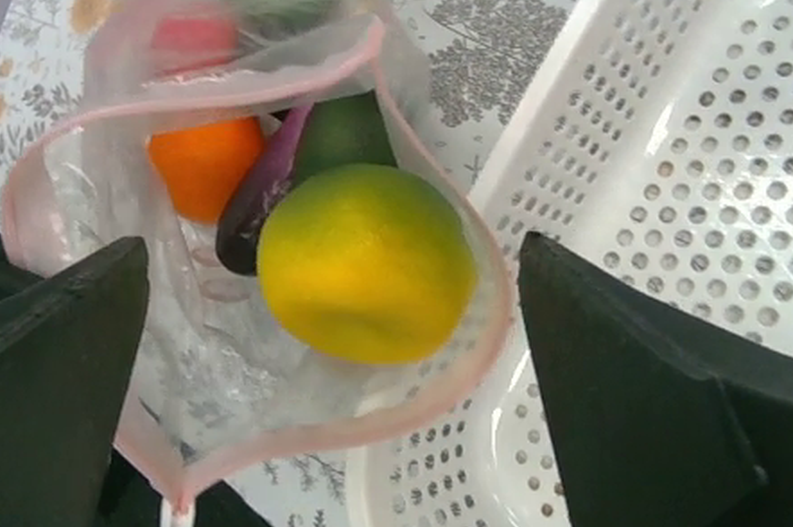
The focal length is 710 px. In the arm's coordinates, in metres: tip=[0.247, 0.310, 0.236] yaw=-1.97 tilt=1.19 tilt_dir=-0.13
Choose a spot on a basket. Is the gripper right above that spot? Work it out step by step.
Basket: at (707, 137)
Going straight down, the gripper lands at: (500, 282)
Offset right in the picture ≈ 0.053 m
Offset up in the picture ≈ 0.069 m
Picture right, in the arm's axes = (cos(yaw), sin(yaw)) = (cos(-1.97), sin(-1.97)) = (-0.389, -0.921)
Picture up, in the arm's axes = (-sin(yaw), cos(yaw)) = (0.921, -0.389)
Move = offset right * picture right + offset up * picture up = 0.053 * (-0.389, -0.921) + 0.069 * (0.921, -0.389) = (0.043, -0.076) m
Target = tip + move = (0.247, 0.310) + (0.043, -0.076) = (0.290, 0.234) m
Distance to move = sqrt(0.043^2 + (-0.076)^2) = 0.087 m
Lined up (within 0.02 m)? 0.087 >= 0.02, so no
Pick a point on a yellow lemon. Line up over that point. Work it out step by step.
Yellow lemon: at (365, 267)
Going straight down, the gripper lands at: (500, 282)
Offset right in the picture ≈ -0.029 m
Offset up in the picture ≈ 0.004 m
Picture right, in the arm's axes = (cos(yaw), sin(yaw)) = (cos(-1.97), sin(-1.97)) = (-0.389, -0.921)
Picture up, in the arm's axes = (-sin(yaw), cos(yaw)) = (0.921, -0.389)
Move = offset right * picture right + offset up * picture up = -0.029 * (-0.389, -0.921) + 0.004 * (0.921, -0.389) = (0.015, 0.025) m
Target = tip + move = (0.247, 0.310) + (0.015, 0.025) = (0.262, 0.335) m
Distance to move = sqrt(0.015^2 + 0.025^2) = 0.029 m
Lined up before the move (within 0.02 m)? 0.029 >= 0.02, so no
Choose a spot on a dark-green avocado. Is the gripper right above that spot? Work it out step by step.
Dark-green avocado: at (345, 129)
Going straight down, the gripper lands at: (500, 282)
Offset right in the picture ≈ -0.093 m
Offset up in the picture ≈ 0.079 m
Picture right, in the arm's axes = (cos(yaw), sin(yaw)) = (cos(-1.97), sin(-1.97)) = (-0.389, -0.921)
Picture up, in the arm's axes = (-sin(yaw), cos(yaw)) = (0.921, -0.389)
Move = offset right * picture right + offset up * picture up = -0.093 * (-0.389, -0.921) + 0.079 * (0.921, -0.389) = (0.109, 0.055) m
Target = tip + move = (0.247, 0.310) + (0.109, 0.055) = (0.356, 0.365) m
Distance to move = sqrt(0.109^2 + 0.055^2) = 0.122 m
Lined up (within 0.02 m)? 0.122 >= 0.02, so no
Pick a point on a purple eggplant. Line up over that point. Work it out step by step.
Purple eggplant: at (264, 183)
Going straight down, the gripper lands at: (500, 282)
Offset right in the picture ≈ -0.153 m
Offset up in the picture ≈ 0.062 m
Picture right, in the arm's axes = (cos(yaw), sin(yaw)) = (cos(-1.97), sin(-1.97)) = (-0.389, -0.921)
Picture up, in the arm's axes = (-sin(yaw), cos(yaw)) = (0.921, -0.389)
Move = offset right * picture right + offset up * picture up = -0.153 * (-0.389, -0.921) + 0.062 * (0.921, -0.389) = (0.117, 0.117) m
Target = tip + move = (0.247, 0.310) + (0.117, 0.117) = (0.364, 0.427) m
Distance to move = sqrt(0.117^2 + 0.117^2) = 0.165 m
Lined up before the move (within 0.02 m)? 0.165 >= 0.02, so no
